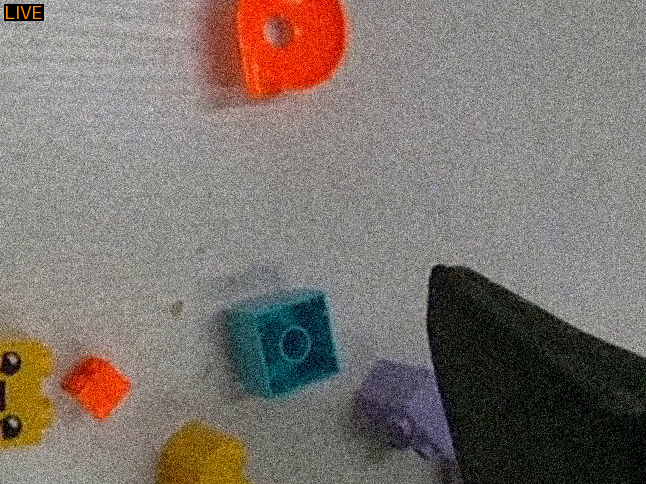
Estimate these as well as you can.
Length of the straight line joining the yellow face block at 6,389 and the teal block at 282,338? Approximately 108 mm.
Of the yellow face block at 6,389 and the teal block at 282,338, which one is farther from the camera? Farther: the teal block
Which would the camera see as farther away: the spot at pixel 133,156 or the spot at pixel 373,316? The spot at pixel 373,316, by depth.
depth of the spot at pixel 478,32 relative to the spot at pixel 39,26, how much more Close to 111 mm.
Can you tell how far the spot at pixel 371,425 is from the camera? 371 mm from the camera.
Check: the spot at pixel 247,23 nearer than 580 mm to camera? Yes
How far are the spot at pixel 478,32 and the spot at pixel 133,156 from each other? Around 174 mm, point to point.
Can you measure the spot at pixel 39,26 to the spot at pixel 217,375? My estimate is 141 mm.
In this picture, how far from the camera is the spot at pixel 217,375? About 332 mm.
